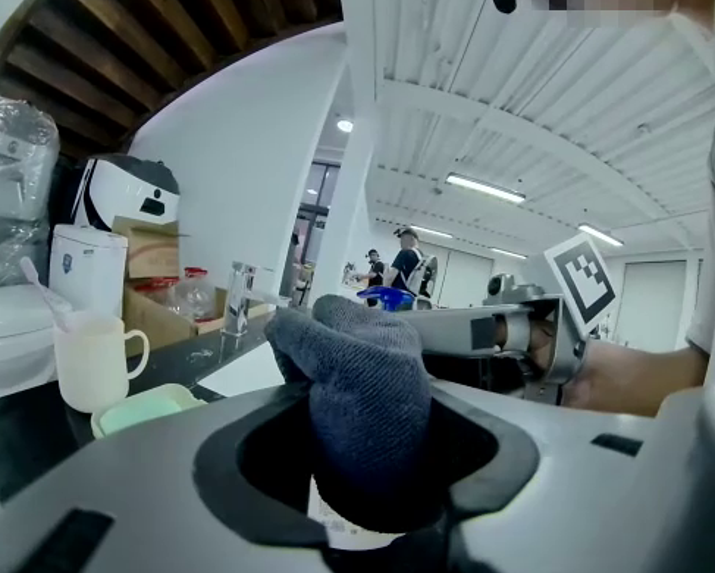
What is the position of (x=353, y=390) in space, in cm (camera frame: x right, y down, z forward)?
(-0.2, 3.9, 8.0)

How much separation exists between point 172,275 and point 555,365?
1.313 m

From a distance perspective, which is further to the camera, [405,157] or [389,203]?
[389,203]

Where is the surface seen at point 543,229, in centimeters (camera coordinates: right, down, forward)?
(357.8, -104.9, 341.0)

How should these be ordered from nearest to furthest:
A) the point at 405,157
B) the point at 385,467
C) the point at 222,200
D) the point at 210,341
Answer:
the point at 385,467 → the point at 210,341 → the point at 222,200 → the point at 405,157

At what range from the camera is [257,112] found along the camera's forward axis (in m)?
1.117

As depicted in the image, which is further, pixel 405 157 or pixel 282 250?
pixel 405 157

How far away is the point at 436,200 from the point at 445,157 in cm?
115.9

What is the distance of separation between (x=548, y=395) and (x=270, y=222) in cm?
128.4

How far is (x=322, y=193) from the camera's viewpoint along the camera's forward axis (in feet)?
17.366

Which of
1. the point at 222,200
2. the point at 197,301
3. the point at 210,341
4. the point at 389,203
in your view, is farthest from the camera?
the point at 389,203

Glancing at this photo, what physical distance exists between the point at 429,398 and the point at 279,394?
0.063 meters

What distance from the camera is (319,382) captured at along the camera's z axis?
3.43 inches

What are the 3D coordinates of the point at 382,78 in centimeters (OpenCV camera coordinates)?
(20.1, -175.1, 142.7)

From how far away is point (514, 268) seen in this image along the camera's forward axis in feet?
13.326

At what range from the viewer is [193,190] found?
1.148 metres

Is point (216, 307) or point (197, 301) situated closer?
point (197, 301)

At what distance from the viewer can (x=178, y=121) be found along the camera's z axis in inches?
44.15

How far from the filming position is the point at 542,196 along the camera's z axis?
2.643 meters

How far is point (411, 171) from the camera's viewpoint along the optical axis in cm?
324.2

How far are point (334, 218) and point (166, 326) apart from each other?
1.580 m

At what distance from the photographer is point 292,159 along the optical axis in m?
1.137

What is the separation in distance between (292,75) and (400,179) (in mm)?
2693
